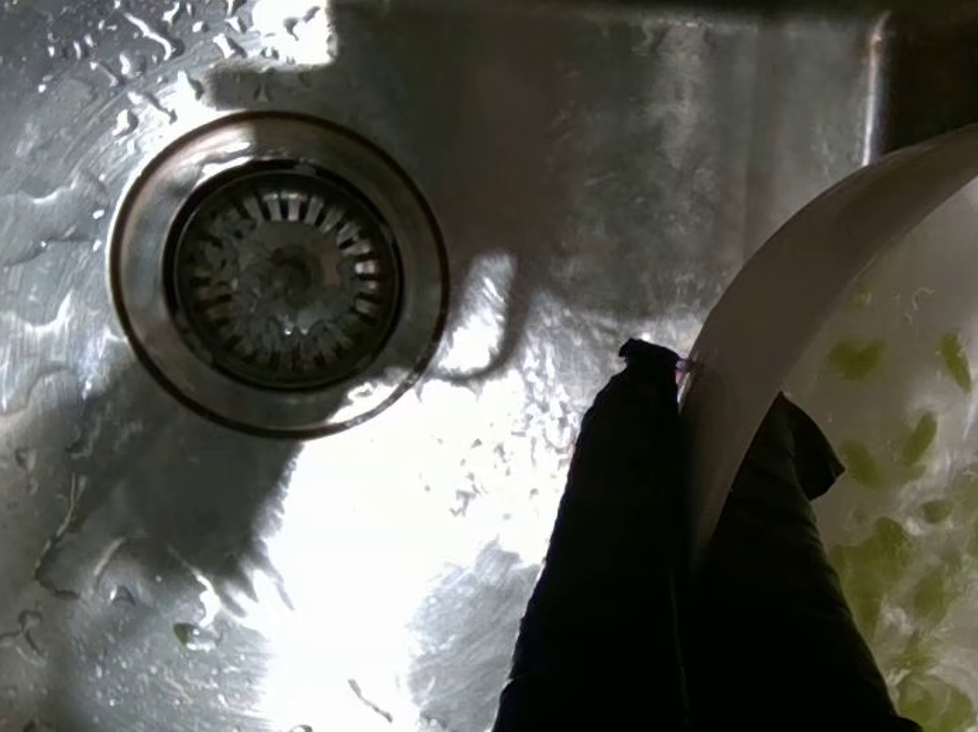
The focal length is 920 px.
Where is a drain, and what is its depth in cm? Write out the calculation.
Pixel: (280, 257)
Endpoints: (112, 275), (445, 275)
Size in the image = 445 - 112 = 333 px
Physical size ≈ 11.3 cm
Distance from the camera = focal length · physical size / size in the image = 920 · 11.3 / 333 = 31.2 cm
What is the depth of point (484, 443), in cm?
36.4
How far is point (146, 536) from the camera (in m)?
0.34
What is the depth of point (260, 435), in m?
0.34
